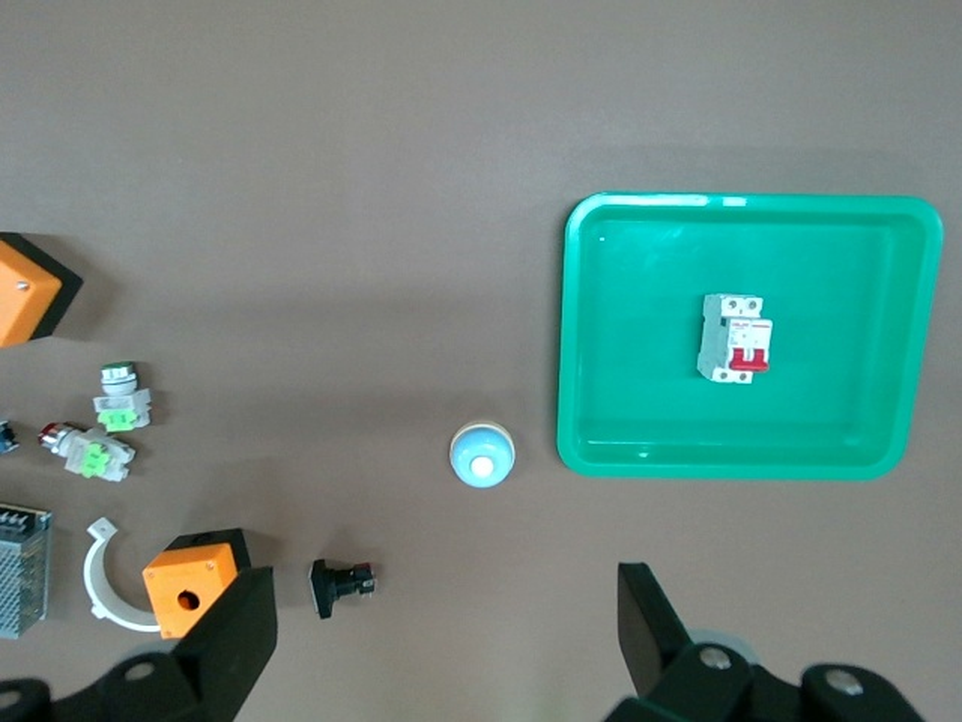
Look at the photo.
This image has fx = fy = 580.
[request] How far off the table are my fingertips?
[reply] The tips are 0.403 metres up.
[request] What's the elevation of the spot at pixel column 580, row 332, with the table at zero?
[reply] It's 0.016 metres up.
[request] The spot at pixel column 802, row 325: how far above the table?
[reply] It's 0.000 metres up.
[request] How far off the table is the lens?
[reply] The camera is at 0.550 metres.
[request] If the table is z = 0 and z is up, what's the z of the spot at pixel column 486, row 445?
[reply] It's 0.029 metres up.
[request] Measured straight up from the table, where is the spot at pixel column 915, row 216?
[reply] Its height is 0.025 metres.
